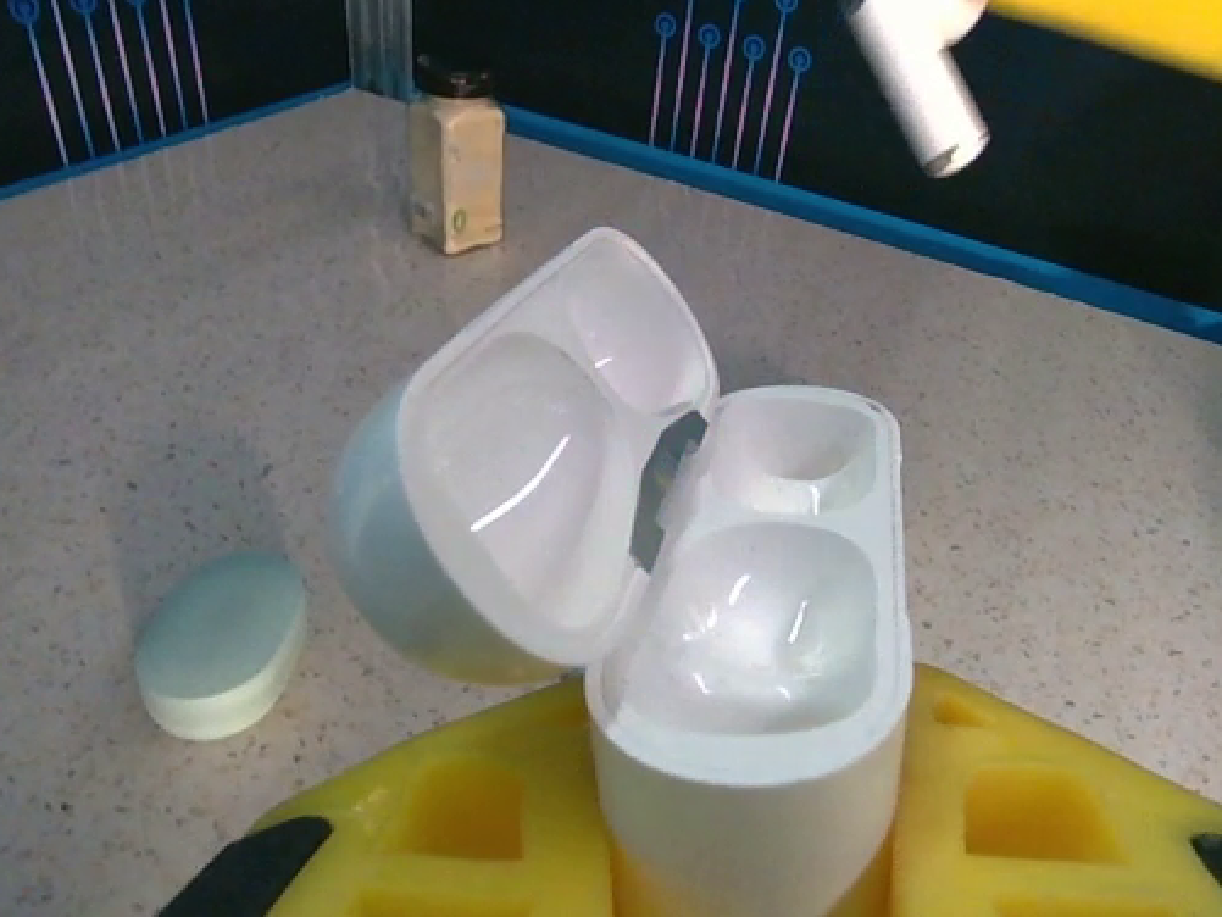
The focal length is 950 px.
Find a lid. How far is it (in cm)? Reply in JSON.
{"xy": [454, 81], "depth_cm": 50.5}
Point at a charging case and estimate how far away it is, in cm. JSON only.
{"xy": [557, 503], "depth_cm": 6.4}
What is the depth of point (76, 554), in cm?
33.0
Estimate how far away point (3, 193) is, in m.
0.557
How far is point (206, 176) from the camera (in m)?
0.593
